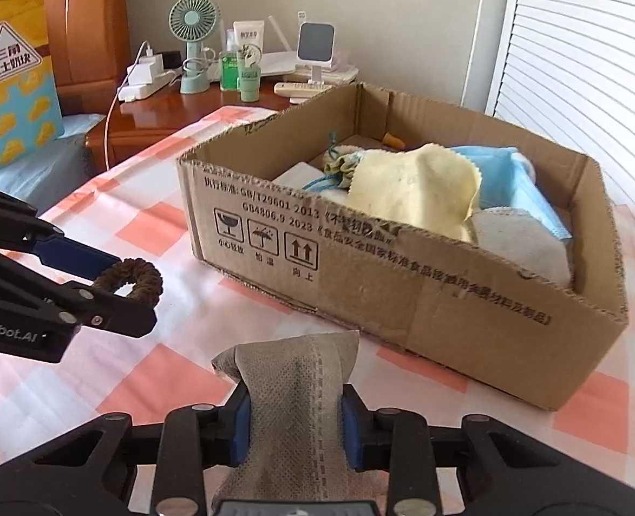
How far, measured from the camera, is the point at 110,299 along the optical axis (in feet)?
0.549

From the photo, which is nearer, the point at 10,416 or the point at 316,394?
the point at 316,394

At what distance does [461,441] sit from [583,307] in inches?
4.06

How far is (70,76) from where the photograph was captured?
2.319ft

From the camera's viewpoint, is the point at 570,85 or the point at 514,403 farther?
the point at 570,85

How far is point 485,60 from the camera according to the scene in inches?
33.06

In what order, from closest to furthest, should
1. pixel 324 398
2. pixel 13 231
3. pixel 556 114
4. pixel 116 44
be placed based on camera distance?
pixel 324 398
pixel 13 231
pixel 556 114
pixel 116 44

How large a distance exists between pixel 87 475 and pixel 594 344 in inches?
7.50

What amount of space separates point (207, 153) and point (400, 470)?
0.223 meters

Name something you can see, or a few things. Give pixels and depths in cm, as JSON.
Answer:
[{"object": "yellow cloth", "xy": [413, 187], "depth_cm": 27.0}, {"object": "open box", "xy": [419, 295], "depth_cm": 18.8}, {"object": "grey fabric pouch", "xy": [294, 376], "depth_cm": 13.0}, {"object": "blue mask", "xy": [505, 170], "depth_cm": 29.3}]

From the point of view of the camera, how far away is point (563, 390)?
17.0 centimetres

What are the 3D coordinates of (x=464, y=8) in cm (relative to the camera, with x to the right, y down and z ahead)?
(35.3, -60.1, 78.0)

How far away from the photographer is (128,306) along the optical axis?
176 millimetres

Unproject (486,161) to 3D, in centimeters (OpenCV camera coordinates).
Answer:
(13.0, -7.6, 28.6)

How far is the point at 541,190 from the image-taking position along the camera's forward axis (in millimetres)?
352

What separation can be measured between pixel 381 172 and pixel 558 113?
51.7cm

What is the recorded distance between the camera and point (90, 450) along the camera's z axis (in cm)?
7.1

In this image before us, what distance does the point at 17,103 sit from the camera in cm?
53.6
